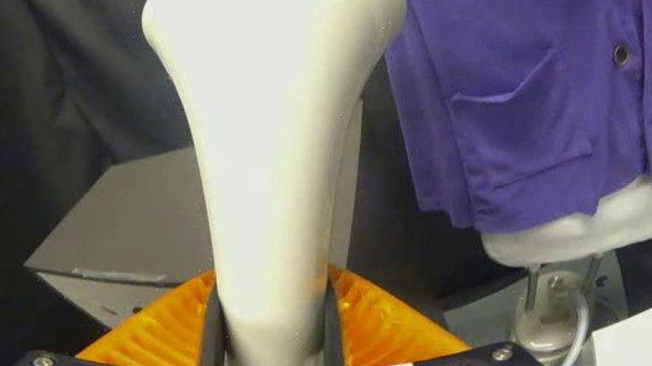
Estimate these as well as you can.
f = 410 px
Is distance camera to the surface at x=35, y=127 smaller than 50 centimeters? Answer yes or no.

No.

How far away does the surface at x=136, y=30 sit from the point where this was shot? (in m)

About 0.893 meters.

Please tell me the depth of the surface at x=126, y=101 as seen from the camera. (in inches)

About 39.2 inches.

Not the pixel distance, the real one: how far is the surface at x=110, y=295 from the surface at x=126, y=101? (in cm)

About 74.1 centimeters.

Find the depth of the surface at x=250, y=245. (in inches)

About 4.7 inches.

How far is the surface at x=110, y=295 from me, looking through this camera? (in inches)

About 17.8 inches.

